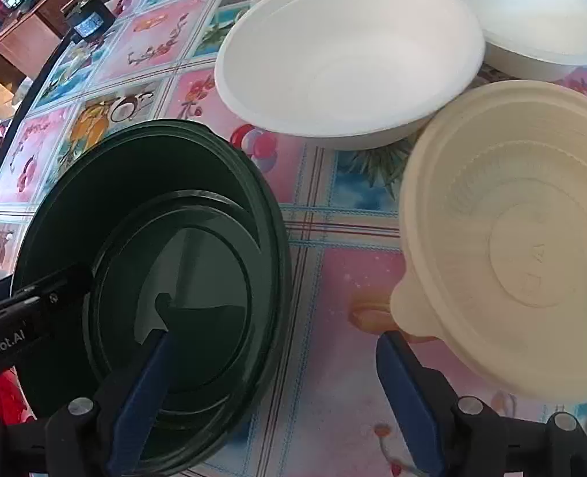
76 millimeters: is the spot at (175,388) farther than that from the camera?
Yes
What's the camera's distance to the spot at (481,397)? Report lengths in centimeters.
Approximately 13.7 centimeters
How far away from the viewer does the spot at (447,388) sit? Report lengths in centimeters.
Approximately 8.2 centimeters
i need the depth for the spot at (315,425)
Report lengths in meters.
Approximately 0.154 meters
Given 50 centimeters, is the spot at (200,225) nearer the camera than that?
Yes
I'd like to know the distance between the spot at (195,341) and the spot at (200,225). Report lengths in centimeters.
Approximately 6.8 centimeters
